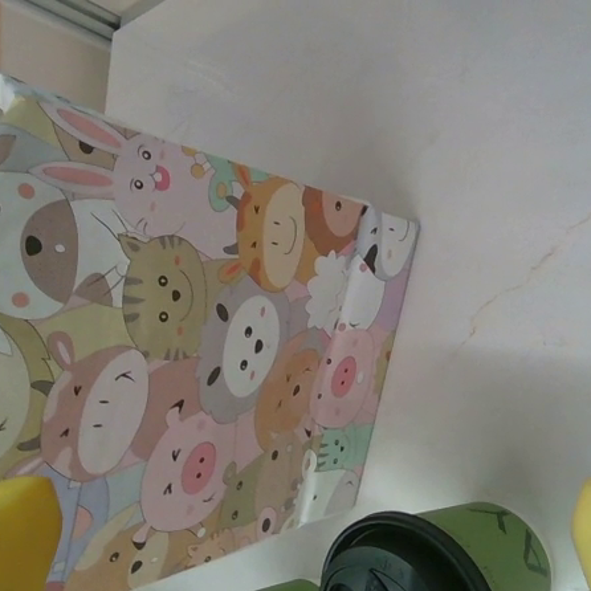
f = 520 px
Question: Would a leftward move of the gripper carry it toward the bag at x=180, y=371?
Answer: yes

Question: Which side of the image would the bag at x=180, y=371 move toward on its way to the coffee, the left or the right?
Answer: right

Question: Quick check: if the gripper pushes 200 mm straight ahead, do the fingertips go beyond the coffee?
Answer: yes

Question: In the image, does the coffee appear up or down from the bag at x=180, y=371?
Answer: down

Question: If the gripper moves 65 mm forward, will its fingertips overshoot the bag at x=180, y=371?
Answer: no

